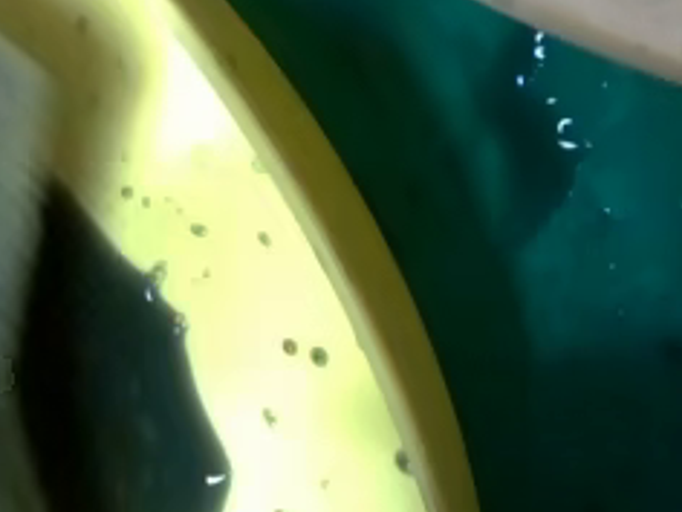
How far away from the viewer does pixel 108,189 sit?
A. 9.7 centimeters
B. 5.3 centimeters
A
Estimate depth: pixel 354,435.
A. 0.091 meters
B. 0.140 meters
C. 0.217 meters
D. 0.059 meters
A
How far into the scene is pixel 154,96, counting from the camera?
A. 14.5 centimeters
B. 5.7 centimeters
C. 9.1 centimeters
C
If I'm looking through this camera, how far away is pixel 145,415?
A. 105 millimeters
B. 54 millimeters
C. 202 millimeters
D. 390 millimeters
A
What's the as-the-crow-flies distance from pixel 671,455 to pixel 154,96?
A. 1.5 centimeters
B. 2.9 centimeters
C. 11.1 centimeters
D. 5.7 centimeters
D
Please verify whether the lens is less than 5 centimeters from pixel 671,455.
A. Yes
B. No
B
